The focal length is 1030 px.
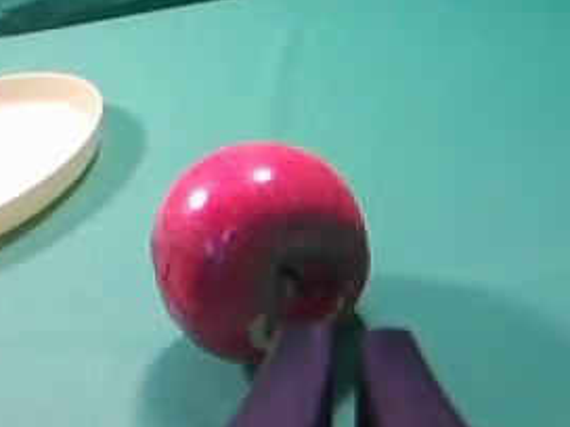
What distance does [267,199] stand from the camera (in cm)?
35.7

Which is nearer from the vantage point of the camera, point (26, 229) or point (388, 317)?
point (388, 317)

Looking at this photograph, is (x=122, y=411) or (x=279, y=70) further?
(x=279, y=70)

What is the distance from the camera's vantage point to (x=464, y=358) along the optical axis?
37.6cm

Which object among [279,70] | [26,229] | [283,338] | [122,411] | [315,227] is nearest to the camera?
[283,338]

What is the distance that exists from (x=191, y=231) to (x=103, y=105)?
0.959ft

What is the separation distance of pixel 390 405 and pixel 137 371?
330 millimetres

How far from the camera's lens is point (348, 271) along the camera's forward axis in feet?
1.23

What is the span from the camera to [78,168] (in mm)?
553

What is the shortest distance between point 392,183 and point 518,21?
0.17 metres

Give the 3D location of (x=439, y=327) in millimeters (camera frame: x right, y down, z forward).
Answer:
(58, 43, 393)

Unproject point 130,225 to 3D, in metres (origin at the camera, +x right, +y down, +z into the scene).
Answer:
(-0.075, 0.005, 0.509)

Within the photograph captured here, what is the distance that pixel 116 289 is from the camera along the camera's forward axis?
1.536 ft

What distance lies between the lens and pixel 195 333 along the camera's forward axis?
1.228 feet

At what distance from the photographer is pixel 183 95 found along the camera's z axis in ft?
2.02

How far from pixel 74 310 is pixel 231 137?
141mm

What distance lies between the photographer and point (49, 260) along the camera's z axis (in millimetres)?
502

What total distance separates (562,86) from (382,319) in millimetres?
182

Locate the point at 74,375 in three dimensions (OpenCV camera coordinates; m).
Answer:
(-0.084, 0.064, 0.427)

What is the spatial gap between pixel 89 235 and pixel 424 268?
17.6 centimetres

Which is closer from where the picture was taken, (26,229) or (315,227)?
(315,227)

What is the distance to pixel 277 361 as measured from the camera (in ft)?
0.35

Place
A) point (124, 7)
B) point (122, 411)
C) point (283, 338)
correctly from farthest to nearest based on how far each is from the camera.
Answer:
point (124, 7) > point (122, 411) > point (283, 338)
